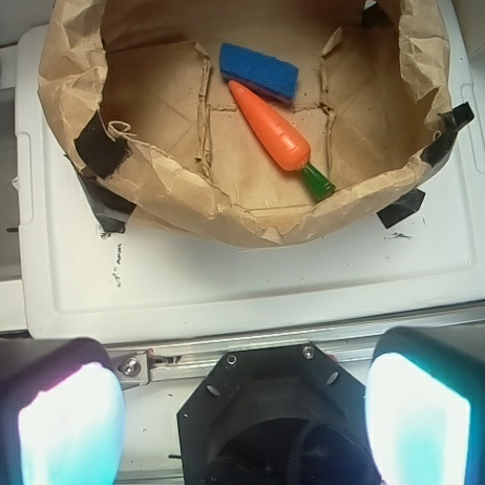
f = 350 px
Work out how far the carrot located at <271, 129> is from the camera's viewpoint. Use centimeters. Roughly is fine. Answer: 28 cm, roughly.
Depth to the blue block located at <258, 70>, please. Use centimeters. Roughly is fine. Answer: About 28 cm from the camera.
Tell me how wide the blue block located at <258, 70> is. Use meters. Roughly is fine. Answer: About 0.03 m, judging by the image.
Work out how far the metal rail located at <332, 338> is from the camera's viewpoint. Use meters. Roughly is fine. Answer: Somewhere near 0.28 m.
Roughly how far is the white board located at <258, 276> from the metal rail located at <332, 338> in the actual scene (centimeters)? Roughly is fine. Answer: About 8 cm apart.
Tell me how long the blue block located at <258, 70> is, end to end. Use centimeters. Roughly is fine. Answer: About 7 cm.
